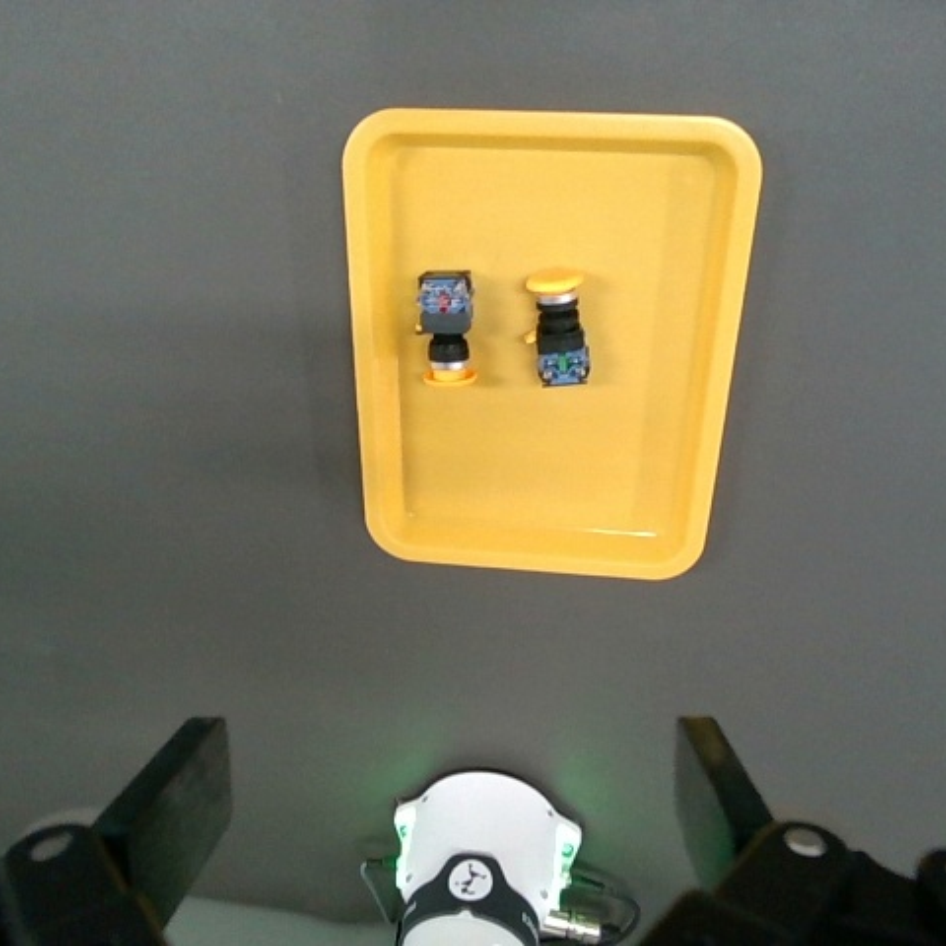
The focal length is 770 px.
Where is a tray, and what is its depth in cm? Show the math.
Position in the image: (542, 217)
Edges: (540, 571), (553, 112)
Size in the image = √((553 - 540)² + (571 - 112)²) = 459 px
Physical size ≈ 33.3 cm
Depth = focal length · physical size / size in the image = 770 · 33.3 / 459 = 55.9 cm
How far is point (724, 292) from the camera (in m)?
0.500
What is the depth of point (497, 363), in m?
0.567
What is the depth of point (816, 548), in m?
0.602
